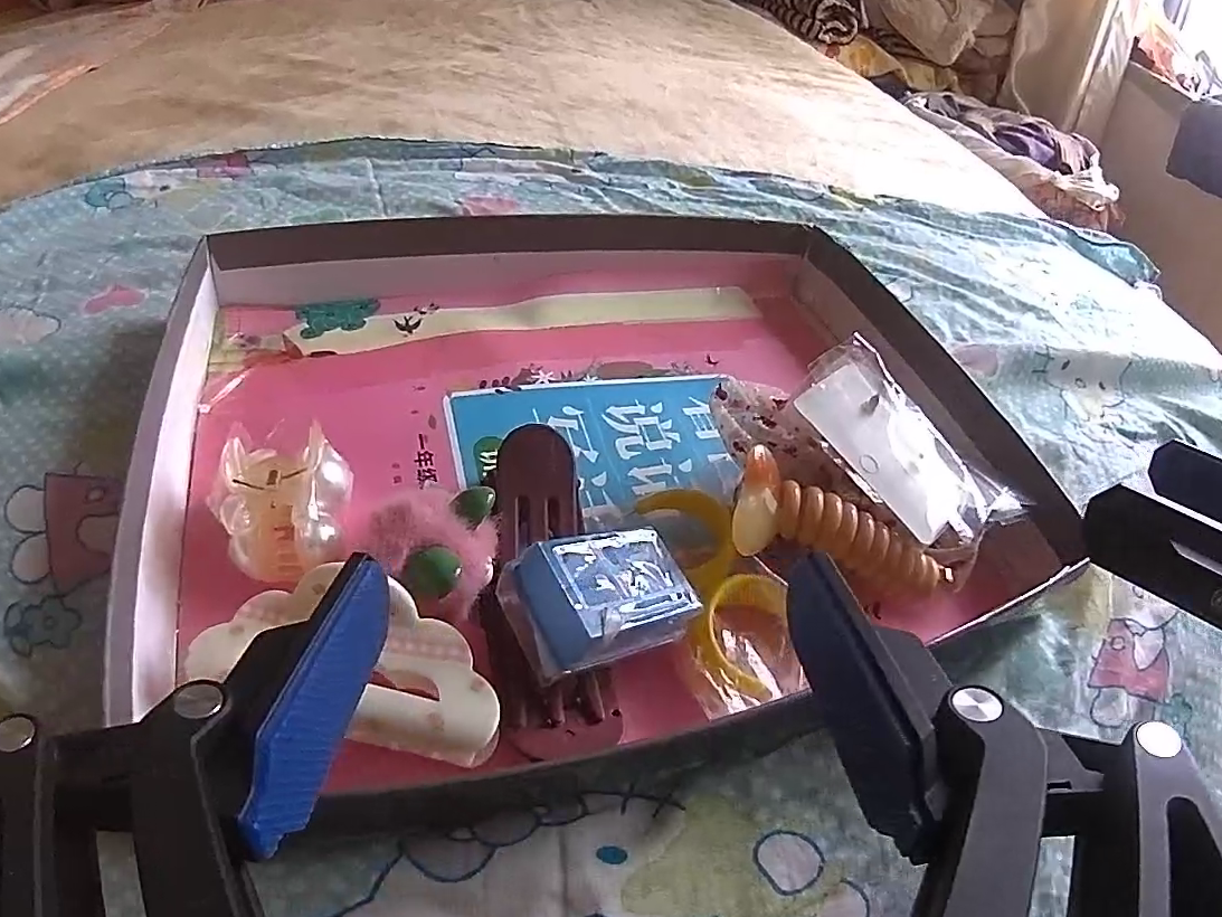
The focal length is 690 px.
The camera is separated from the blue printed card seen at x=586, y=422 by 253 millimeters.
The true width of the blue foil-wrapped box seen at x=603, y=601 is 33 millimeters.
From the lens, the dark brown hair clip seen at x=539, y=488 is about 202 millimeters away.
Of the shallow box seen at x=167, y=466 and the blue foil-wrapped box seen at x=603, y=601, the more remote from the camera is the shallow box.
